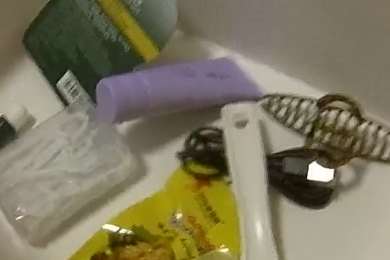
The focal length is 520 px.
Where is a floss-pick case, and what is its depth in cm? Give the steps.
Position in the image: (61, 181)
Endpoints: (2, 212), (117, 131)
Apparent size = sqrt((117 - 2)**2 + (212 - 131)**2) = 141 px
Real size ~ 8.2 cm
Distance = focal length * real size / apparent size = 520 * 8.2 / 141 = 30.2 cm
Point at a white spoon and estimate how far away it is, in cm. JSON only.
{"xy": [259, 193], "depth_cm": 26.8}
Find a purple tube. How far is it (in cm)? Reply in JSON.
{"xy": [170, 86], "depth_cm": 30.2}
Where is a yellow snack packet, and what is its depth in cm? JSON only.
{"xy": [158, 251], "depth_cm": 26.8}
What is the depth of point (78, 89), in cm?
34.2
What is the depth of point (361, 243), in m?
0.269
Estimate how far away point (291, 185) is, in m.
0.281
